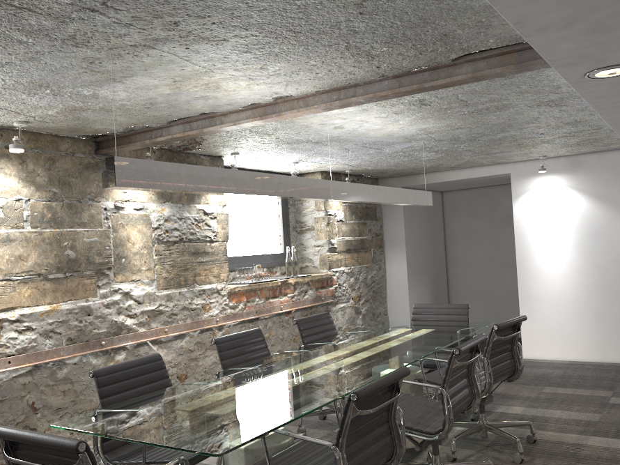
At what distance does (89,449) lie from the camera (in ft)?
6.00

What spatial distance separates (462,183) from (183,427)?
19.7 feet

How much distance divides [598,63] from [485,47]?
439 millimetres

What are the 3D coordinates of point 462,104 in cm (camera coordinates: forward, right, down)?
(369, 91, -76)

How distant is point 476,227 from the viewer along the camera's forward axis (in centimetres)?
841

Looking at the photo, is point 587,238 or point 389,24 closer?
point 389,24

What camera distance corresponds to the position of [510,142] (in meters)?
5.33

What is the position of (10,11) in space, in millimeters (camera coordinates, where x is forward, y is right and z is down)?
(1902, -930, -685)

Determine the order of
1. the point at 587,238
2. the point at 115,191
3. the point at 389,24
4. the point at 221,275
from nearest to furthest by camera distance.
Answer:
the point at 389,24
the point at 115,191
the point at 221,275
the point at 587,238

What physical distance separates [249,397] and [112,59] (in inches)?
60.8

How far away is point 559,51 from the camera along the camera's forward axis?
2244mm

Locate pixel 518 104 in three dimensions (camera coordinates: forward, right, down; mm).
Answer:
(3773, 1266, -778)

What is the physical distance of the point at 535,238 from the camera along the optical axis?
6.69 m

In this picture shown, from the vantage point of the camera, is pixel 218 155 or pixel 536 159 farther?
pixel 536 159

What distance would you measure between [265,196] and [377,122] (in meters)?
1.31

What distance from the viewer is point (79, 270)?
12.7ft

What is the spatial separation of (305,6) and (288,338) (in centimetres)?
414

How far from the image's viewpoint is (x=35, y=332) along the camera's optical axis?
11.8 feet

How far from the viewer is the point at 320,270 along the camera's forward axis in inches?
258

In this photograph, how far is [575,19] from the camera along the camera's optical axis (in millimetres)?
1913

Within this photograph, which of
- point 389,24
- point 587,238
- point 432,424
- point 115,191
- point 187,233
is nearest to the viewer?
point 389,24

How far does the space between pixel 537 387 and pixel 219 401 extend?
3.73m
